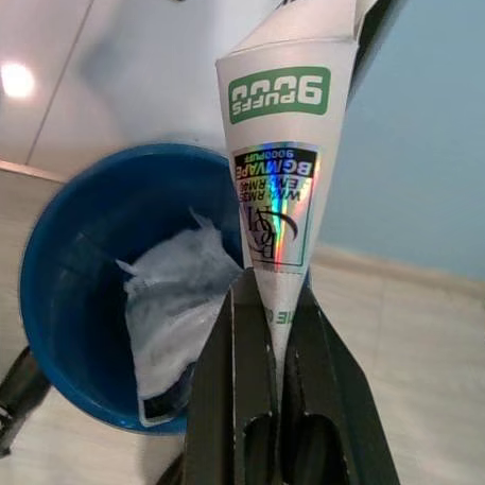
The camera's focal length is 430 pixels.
Question: Is the width of the shiny foil sticker above 3 cm? Answer yes or no.
Answer: No.

Question: Checking: how far is the blue bin from my camera right now?
Answer: Around 52.2 cm.

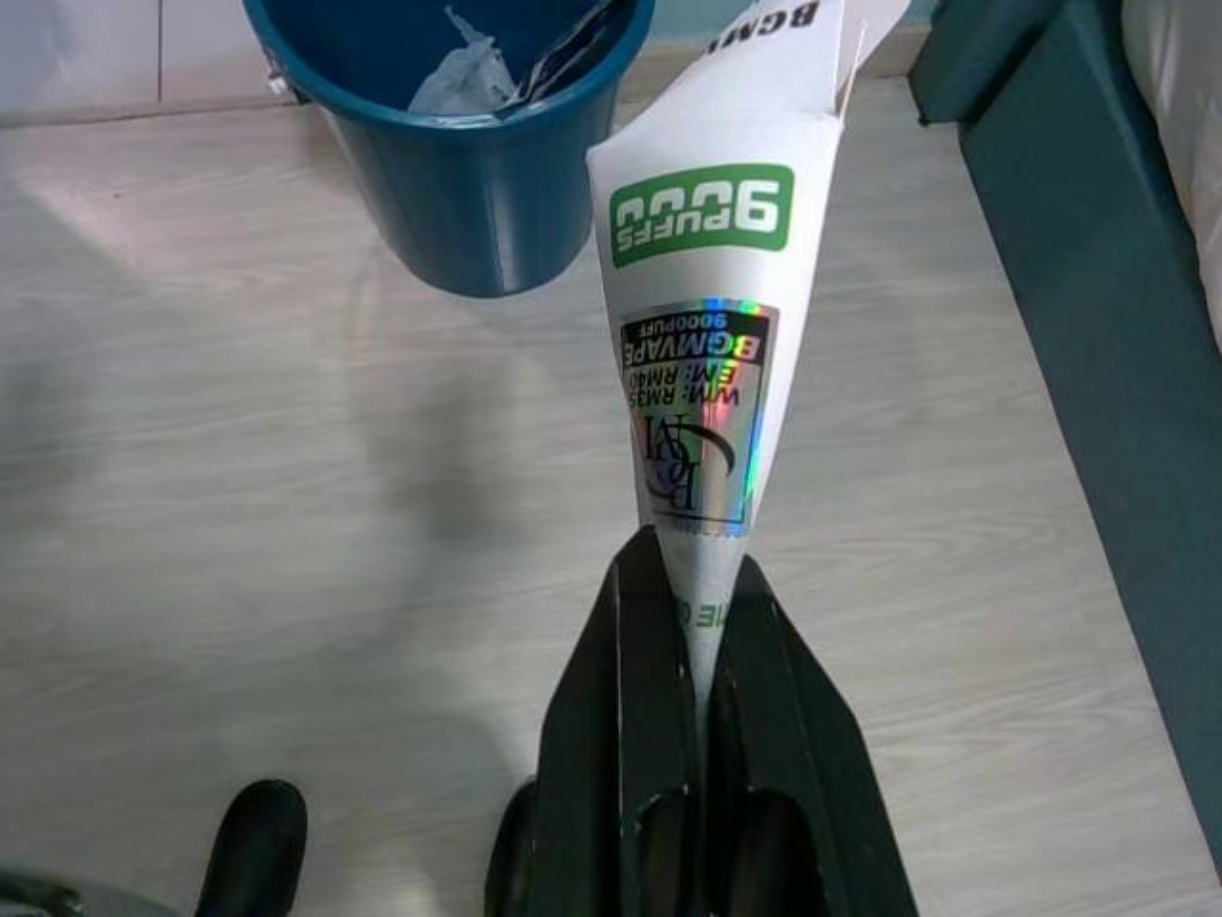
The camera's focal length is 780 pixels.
Question: Checking: how far is the shiny foil sticker from my camera right now?
Answer: Around 7.1 cm.

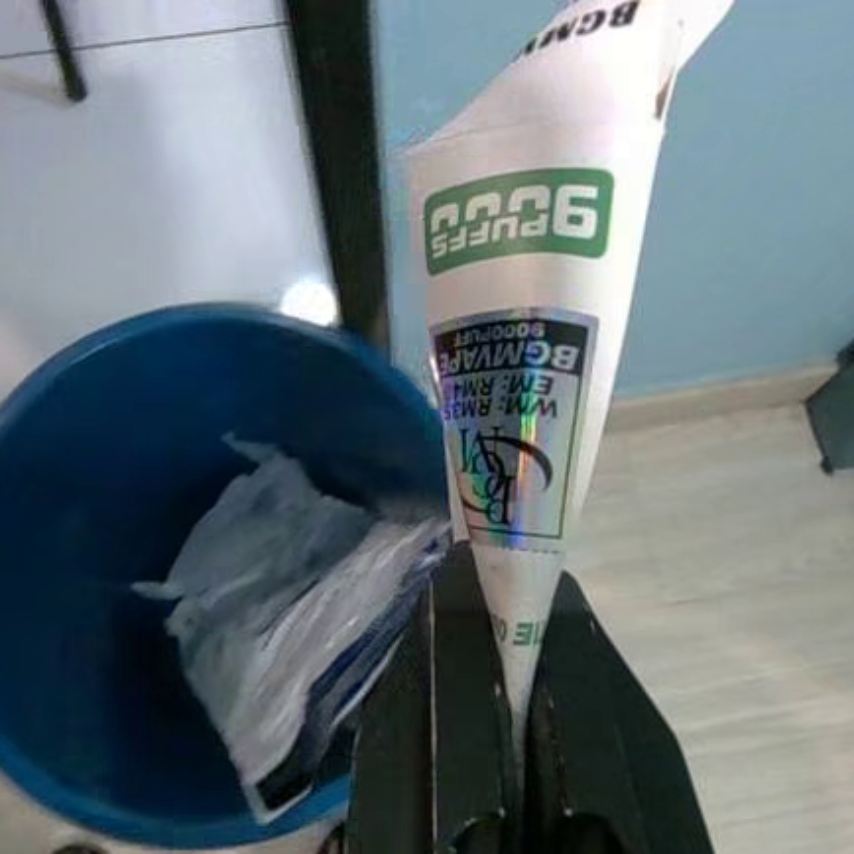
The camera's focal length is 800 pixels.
Question: Checking: how far is the green label from my camera right now?
Answer: Around 6.7 cm.

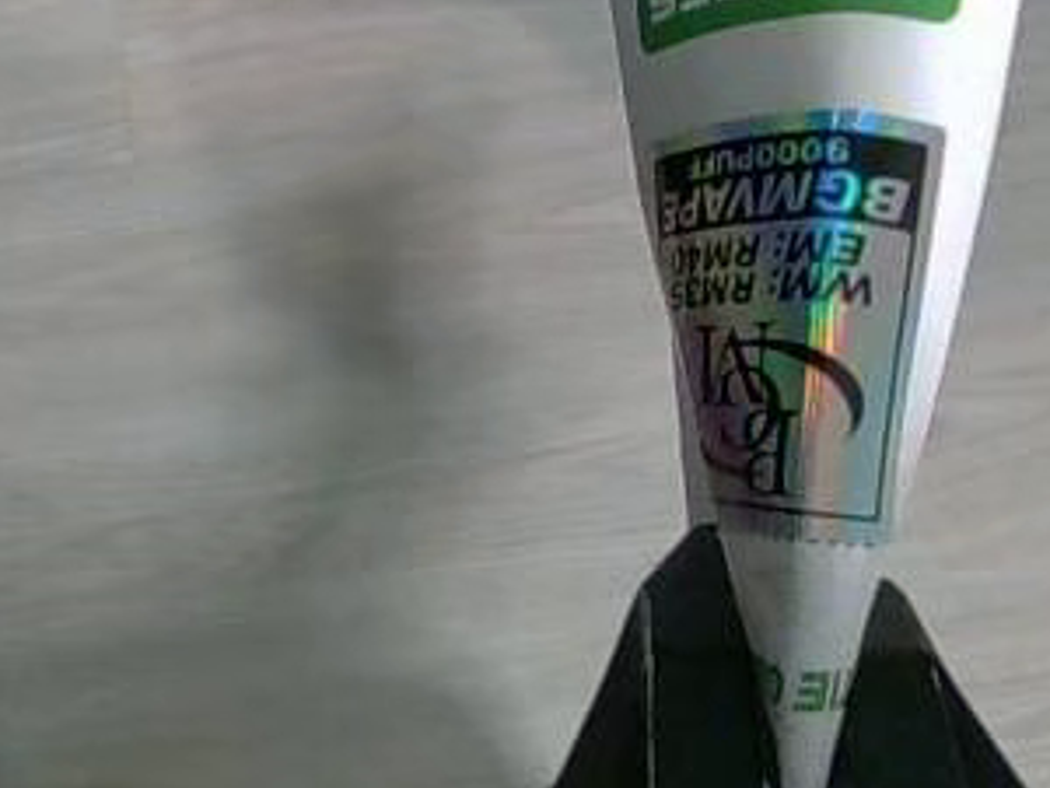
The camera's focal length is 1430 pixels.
Question: Checking: how far is the shiny foil sticker at pixel (x=789, y=218) from my camera right now?
Answer: Around 7.1 cm.

